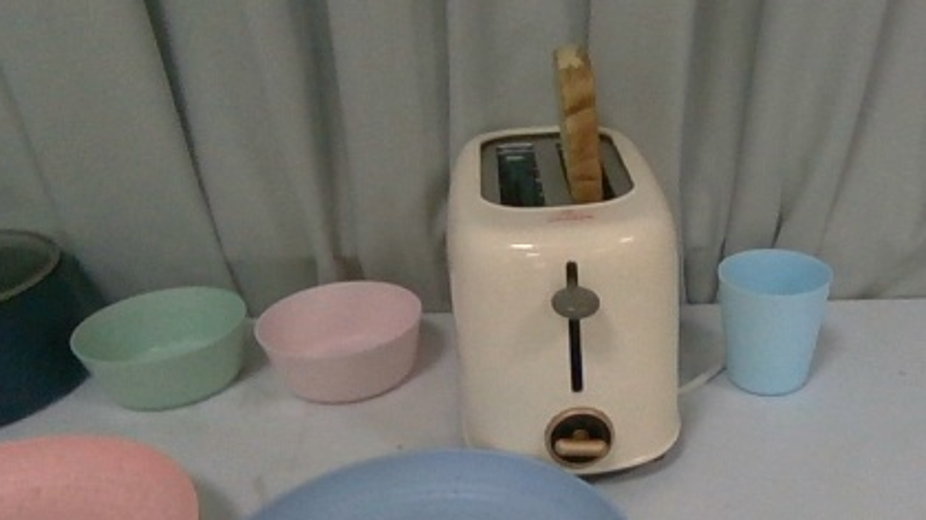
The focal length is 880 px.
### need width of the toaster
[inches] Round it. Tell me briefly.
Edge to edge, the toaster spans 5 in.

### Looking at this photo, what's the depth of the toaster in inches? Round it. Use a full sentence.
From the look of it, the toaster is 18 in from the camera.

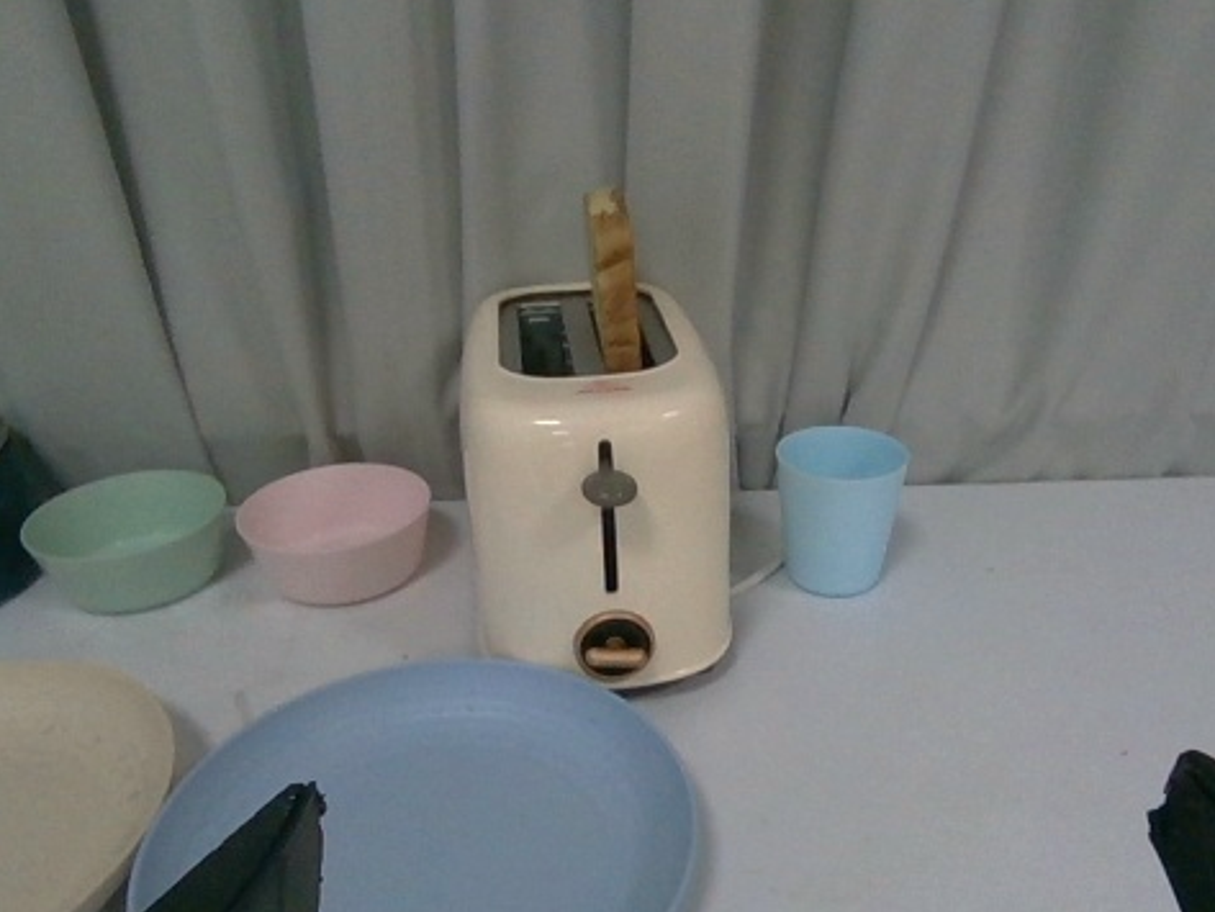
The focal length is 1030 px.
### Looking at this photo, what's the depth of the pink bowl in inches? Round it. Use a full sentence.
From the look of it, the pink bowl is 24 in from the camera.

